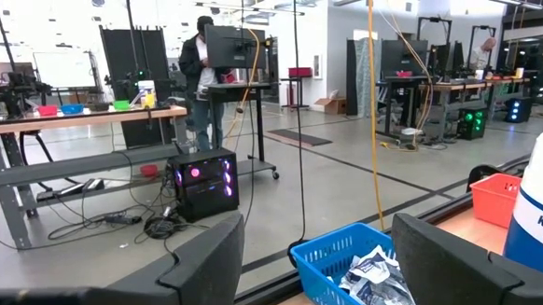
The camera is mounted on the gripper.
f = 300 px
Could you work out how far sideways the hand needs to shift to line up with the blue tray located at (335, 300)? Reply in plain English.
I need to move sideways to line up with the blue tray located at (335, 300), and the move is 0.033 m right.
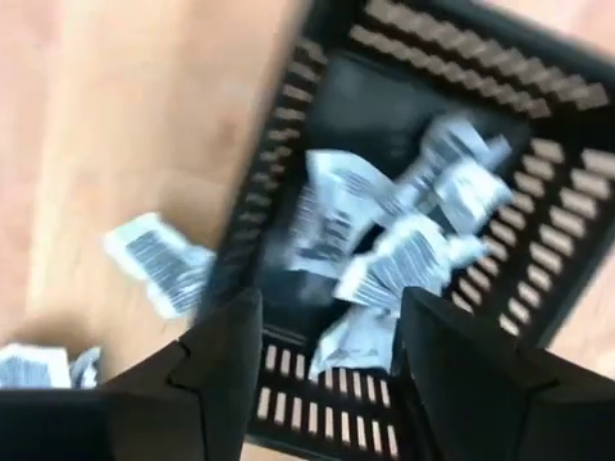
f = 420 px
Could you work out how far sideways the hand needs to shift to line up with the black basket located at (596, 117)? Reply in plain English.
I need to move sideways to line up with the black basket located at (596, 117), and the move is 0.091 m right.
